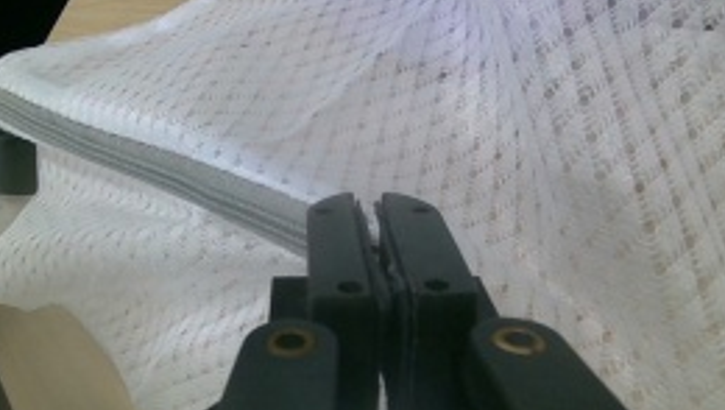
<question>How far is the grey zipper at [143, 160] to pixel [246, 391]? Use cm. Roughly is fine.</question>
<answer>around 12 centimeters</answer>
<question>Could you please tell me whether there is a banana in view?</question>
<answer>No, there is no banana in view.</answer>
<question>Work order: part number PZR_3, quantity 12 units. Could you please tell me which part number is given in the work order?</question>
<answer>The part number given in the work order is PZR_3.</answer>
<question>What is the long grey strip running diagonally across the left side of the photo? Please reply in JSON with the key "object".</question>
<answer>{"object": "zipper"}</answer>
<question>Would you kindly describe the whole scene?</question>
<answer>White, net-like fabric with small holes fills most of the view, and a grey strip runs diagonally across its left side. The dark jaws of a gripper reach in from the bottom centre, close to the end of that strip. A small area of light brown surface shows at the top left, beside a dark corner.</answer>
